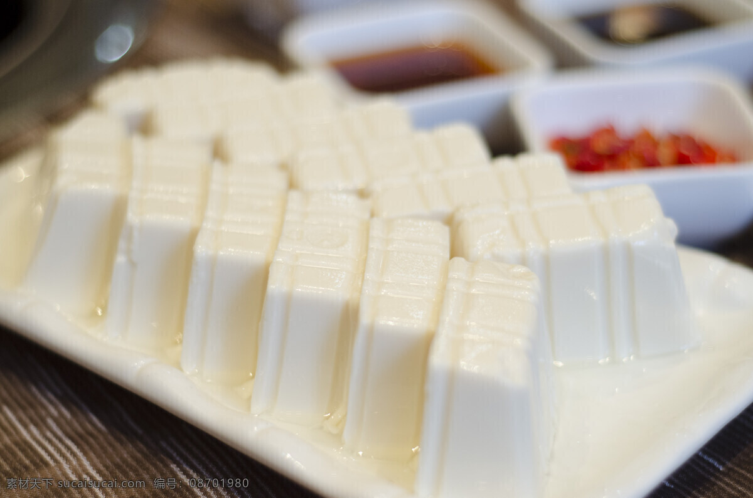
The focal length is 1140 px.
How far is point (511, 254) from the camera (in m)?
0.266
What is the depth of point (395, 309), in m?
0.251
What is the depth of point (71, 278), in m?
0.287
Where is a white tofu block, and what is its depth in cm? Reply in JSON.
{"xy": [590, 269], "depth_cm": 27.0}
